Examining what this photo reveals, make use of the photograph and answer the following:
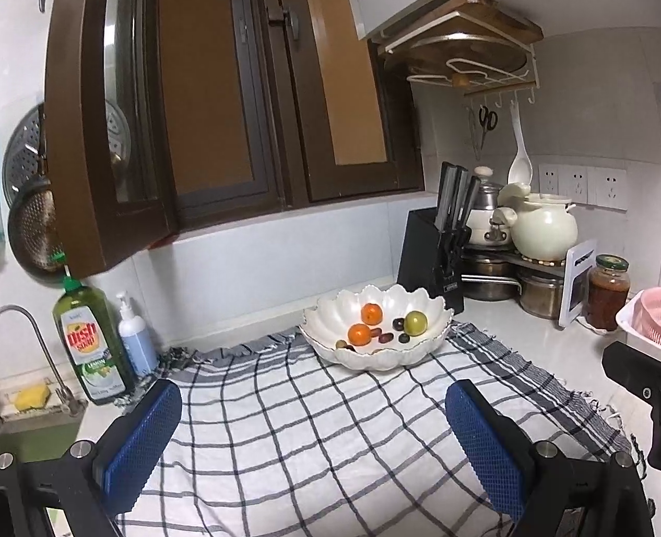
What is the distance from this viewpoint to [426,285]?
2.195 ft

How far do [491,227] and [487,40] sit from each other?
16.68 inches

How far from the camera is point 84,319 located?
1.411 ft

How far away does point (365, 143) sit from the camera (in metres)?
0.808

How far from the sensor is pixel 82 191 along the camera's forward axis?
0.888ft

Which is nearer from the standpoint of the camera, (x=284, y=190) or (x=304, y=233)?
(x=304, y=233)

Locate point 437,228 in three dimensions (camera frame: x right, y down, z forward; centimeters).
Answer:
(21.1, -8.0, 60.5)

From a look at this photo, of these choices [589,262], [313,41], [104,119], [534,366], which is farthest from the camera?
[313,41]

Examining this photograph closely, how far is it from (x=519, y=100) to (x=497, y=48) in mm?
192

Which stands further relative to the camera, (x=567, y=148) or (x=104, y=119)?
(x=567, y=148)

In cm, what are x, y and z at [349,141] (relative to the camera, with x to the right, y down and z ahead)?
(5.2, -33.0, 78.6)

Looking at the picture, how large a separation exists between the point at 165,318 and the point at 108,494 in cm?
62.6

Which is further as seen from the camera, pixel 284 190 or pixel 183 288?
pixel 284 190

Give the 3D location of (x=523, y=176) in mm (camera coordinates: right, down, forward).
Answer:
(448, -220, 626)

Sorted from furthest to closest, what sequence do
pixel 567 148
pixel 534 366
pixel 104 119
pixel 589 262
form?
pixel 567 148
pixel 589 262
pixel 534 366
pixel 104 119

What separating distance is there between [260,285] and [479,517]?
0.588 metres

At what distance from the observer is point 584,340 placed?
483 mm

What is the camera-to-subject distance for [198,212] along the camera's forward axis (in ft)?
2.351

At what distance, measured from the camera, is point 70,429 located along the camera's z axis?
1.304 feet

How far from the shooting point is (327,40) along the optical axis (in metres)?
0.698

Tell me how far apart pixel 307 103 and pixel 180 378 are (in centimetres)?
66.8

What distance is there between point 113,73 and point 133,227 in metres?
0.359

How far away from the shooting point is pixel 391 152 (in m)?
0.830
